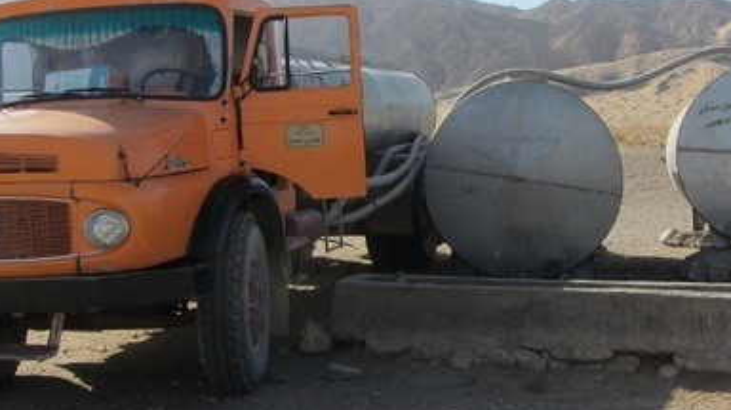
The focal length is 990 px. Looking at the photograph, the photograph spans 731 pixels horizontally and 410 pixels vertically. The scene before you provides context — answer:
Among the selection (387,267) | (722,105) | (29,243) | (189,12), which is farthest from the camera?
(387,267)

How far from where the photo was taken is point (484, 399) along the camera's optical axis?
6.11 meters

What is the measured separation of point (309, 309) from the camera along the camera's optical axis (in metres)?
8.53

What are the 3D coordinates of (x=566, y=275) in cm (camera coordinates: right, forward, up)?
(179, 874, -63)

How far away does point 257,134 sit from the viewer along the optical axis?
21.7ft

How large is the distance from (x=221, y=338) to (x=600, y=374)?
2493 millimetres

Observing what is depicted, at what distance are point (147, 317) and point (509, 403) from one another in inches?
88.0

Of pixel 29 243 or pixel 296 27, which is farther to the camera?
pixel 296 27

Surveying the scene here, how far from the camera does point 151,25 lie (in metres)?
6.48

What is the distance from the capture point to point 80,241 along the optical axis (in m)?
5.43

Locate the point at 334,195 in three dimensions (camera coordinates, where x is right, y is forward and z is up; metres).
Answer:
(-0.22, 6.89, 0.07)

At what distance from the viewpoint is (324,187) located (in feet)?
22.4

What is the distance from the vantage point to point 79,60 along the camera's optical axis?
21.2 feet

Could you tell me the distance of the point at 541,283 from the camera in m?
7.10

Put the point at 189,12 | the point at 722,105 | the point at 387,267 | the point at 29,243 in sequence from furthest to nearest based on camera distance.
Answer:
the point at 387,267
the point at 722,105
the point at 189,12
the point at 29,243

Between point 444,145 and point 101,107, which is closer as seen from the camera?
point 101,107

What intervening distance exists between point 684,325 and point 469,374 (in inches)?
57.2

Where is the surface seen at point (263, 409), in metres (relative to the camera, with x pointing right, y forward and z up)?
(-0.60, 5.97, -1.21)

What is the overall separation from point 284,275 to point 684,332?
2.71m

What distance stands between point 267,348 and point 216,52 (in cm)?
195

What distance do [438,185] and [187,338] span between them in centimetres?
261

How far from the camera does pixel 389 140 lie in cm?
958

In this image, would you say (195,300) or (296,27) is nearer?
(195,300)
